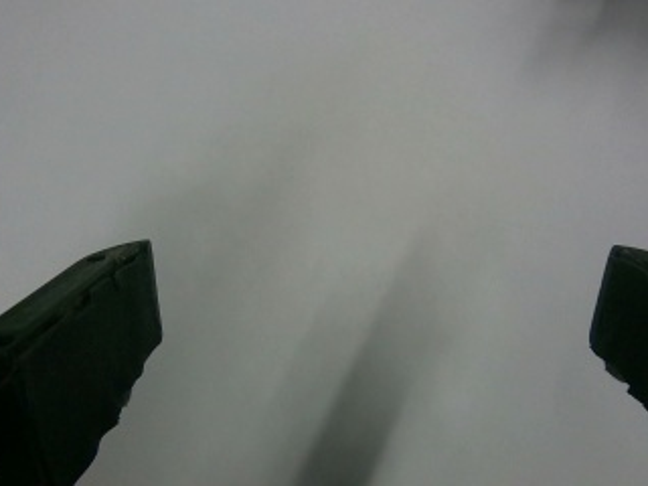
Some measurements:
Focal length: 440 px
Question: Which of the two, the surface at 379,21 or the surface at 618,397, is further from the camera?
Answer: The surface at 379,21.

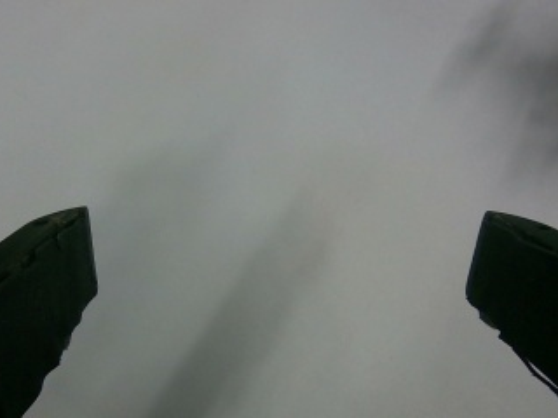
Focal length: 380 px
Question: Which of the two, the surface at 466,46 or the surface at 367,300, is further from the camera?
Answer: The surface at 466,46.

